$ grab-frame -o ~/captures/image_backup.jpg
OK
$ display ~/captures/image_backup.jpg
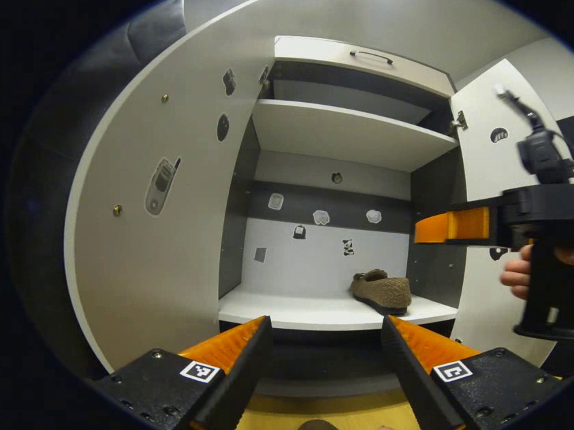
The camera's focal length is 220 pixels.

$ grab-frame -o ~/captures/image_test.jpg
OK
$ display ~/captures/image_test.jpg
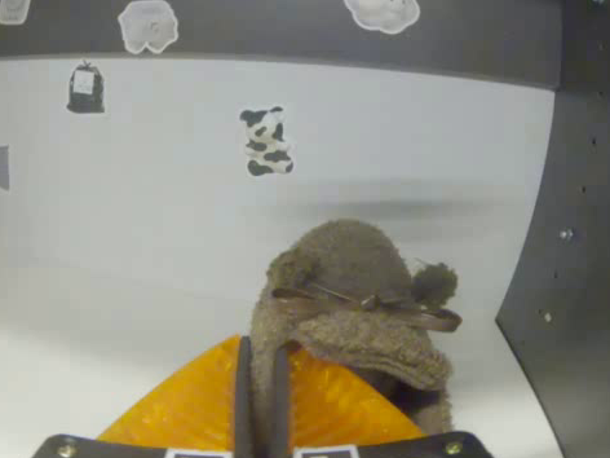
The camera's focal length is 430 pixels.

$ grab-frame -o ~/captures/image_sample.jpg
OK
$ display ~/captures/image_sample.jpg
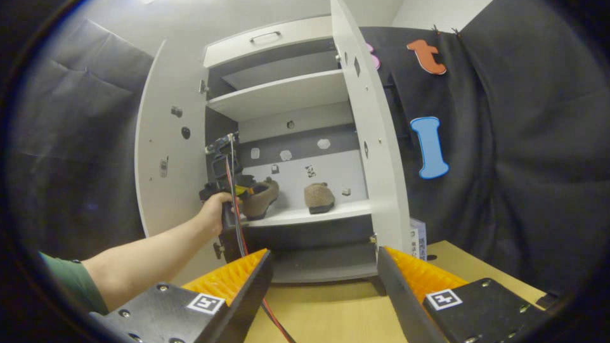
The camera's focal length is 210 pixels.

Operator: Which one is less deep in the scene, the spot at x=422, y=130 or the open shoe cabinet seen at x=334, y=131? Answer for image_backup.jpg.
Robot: spot at x=422, y=130
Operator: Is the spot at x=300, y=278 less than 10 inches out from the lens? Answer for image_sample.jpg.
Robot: no
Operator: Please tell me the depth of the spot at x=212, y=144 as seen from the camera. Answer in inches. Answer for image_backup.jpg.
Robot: 9.0
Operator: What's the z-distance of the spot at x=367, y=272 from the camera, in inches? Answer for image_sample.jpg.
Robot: 20.5
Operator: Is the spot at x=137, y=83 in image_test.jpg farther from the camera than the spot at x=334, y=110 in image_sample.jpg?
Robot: no
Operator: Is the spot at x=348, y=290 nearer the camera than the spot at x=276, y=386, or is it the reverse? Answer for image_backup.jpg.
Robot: spot at x=276, y=386
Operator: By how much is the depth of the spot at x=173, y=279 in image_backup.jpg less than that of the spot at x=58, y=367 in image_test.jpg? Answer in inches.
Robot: 2.0
